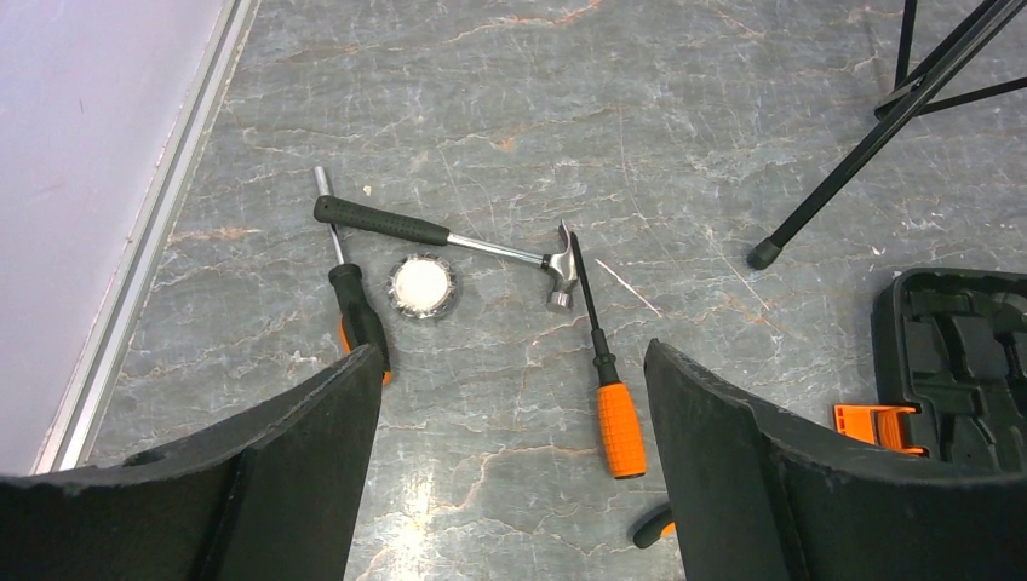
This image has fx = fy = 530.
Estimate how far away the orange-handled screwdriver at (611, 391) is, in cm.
39.0
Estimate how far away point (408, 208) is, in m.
0.437
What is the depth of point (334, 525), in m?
0.108
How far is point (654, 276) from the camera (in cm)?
42.4
